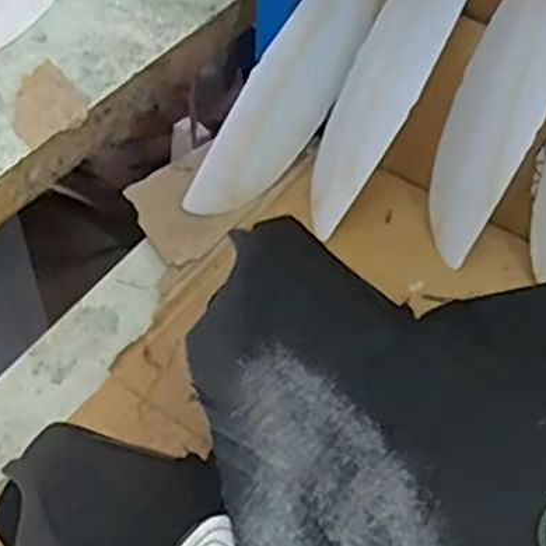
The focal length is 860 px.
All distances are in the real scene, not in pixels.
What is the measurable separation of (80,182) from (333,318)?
0.977 metres

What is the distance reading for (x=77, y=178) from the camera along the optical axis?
4.281ft

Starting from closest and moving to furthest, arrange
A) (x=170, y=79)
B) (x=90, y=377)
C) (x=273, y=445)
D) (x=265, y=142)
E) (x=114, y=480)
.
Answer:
1. (x=273, y=445)
2. (x=114, y=480)
3. (x=90, y=377)
4. (x=265, y=142)
5. (x=170, y=79)

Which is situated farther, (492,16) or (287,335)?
(492,16)

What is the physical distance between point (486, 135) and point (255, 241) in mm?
219

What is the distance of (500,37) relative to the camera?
1.837 feet

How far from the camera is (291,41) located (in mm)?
587

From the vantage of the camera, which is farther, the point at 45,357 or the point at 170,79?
the point at 170,79

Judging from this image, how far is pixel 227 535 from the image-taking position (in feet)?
1.170

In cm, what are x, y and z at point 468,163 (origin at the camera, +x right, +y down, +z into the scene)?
(13.2, -7.5, 58.3)

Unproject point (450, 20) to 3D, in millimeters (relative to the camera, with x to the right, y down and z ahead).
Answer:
(111, -159, 539)

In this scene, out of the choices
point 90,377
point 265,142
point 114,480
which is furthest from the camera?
point 265,142

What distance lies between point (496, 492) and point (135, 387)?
25.4cm

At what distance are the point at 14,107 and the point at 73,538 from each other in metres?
0.332

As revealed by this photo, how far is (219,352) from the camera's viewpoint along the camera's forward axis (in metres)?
0.392

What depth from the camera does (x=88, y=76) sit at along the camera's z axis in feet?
2.100

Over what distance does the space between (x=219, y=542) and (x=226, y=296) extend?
115 mm

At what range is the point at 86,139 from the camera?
2.053ft

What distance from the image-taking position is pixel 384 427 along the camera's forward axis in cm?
36.6

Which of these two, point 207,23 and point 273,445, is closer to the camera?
point 273,445

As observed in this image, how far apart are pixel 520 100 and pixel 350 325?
0.237 metres

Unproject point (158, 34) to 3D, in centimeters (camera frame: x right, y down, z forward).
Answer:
(-9.0, -18.8, 67.5)

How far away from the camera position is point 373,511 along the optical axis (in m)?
0.343
